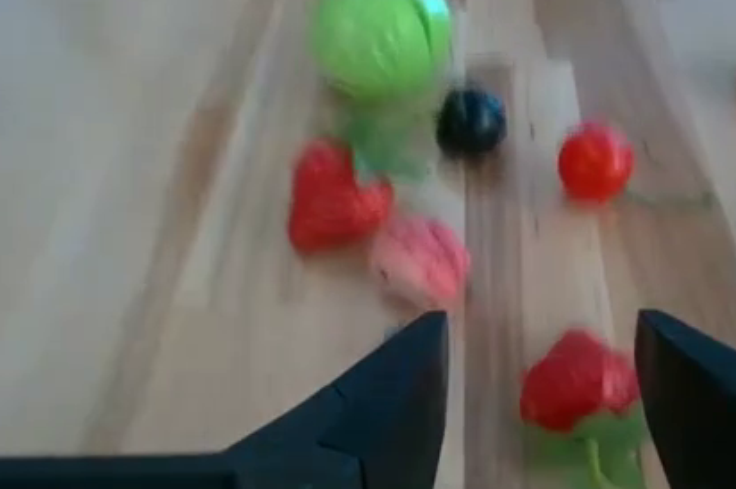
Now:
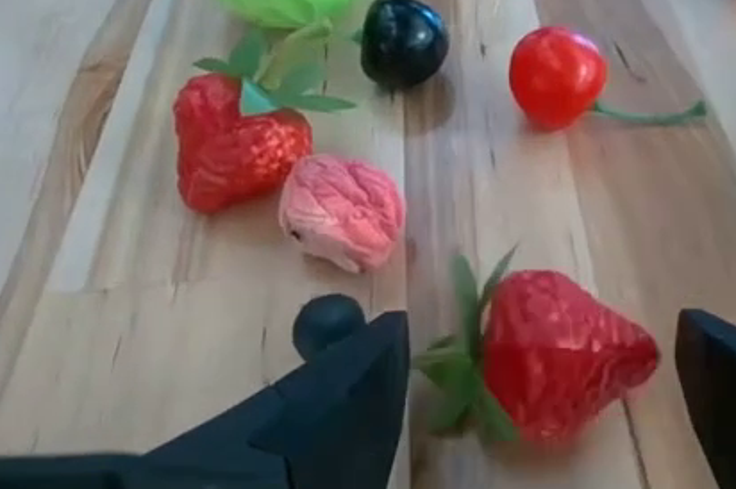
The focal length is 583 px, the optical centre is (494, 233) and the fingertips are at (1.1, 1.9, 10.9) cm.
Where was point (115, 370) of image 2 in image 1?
[232, 374]
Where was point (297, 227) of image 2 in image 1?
[386, 271]
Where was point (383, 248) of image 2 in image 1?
[452, 293]
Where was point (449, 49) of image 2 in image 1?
[506, 130]
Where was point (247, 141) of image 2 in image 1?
[351, 199]
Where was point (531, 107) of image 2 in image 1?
[573, 187]
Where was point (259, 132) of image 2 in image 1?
[361, 193]
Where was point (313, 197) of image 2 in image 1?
[403, 249]
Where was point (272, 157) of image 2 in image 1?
[368, 213]
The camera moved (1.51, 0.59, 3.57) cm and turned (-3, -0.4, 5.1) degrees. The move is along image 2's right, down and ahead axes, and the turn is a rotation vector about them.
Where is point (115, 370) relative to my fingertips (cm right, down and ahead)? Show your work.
Same point in image 1: (232, 374)
Lens distortion: small
With the camera's turn undone = (232, 374) rotated by (3, 0.4, -5.1) degrees = (252, 364)
Disparity in x = 252 - 115 = 137 px
Pixels from centre = 252 - 494 = -242 px
Depth = (focal length * move right - pixels from centre * move ahead) / disparity = (583 * 1.51 - (-242) * 3.57) / 137 = (880.33 - (-863.94)) / 137 = 1744.27 / 137 = 12.7 cm
Right of the camera = (x - centre x) * depth / focal length = (115 - 494) * 12.7 / 583 = -8.3 cm
Down from the camera = (y - centre y) * depth / focal length = (370 - 233) * 12.7 / 583 = 3.0 cm
Offset = (right, down, depth) - fingertips = (-8.3, 3.0, 12.7) - (1.1, 1.9, 10.9) = (-9.4, 1.1, 1.8) cm
If I closed now, would that point be between the fingertips? no
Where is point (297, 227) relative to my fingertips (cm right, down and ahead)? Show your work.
Same point in image 1: (386, 271)
Lens distortion: small
With the camera's turn undone = (386, 271) rotated by (3, 0.4, -5.1) degrees = (393, 250)
Disparity in x = 393 - 297 = 96 px
Pixels from centre = 393 - 494 = -101 px
Depth = (focal length * move right - pixels from centre * move ahead) / disparity = (583 * 1.51 - (-101) * 3.57) / 96 = (880.33 - (-360.57)) / 96 = 1240.9 / 96 = 12.9 cm
Right of the camera = (x - centre x) * depth / focal length = (297 - 494) * 12.9 / 583 = -4.4 cm
Down from the camera = (y - centre y) * depth / focal length = (227 - 233) * 12.9 / 583 = -0.1 cm
Offset = (right, down, depth) - fingertips = (-4.4, -0.1, 12.9) - (1.1, 1.9, 10.9) = (-5.5, -2.0, 2.0) cm
If I closed now, would that point be between the fingertips? no
